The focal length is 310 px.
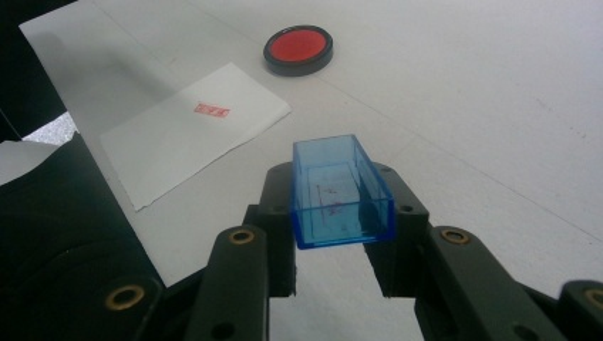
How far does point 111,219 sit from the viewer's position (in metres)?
0.236

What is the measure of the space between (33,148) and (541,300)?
0.435 m

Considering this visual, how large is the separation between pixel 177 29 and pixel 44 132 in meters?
1.248

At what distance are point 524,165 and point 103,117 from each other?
0.361 m

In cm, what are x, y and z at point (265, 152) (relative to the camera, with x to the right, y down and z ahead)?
(-2.8, -1.4, 24.4)

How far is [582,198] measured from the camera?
0.607 ft

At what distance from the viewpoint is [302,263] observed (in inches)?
7.40

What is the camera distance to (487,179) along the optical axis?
202 mm

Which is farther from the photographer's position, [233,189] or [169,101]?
[169,101]

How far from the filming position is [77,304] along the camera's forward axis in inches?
7.36

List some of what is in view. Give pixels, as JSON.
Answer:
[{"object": "clear blue stamp cap", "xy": [337, 192]}]

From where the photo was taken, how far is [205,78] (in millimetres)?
314

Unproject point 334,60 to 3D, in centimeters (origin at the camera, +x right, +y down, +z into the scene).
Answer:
(3.3, -10.7, 30.0)

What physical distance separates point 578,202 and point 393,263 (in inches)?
7.03

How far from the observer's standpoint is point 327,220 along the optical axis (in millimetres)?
76

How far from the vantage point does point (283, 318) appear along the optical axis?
0.171 meters

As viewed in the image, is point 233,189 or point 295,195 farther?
point 233,189

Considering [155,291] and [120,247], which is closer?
[155,291]
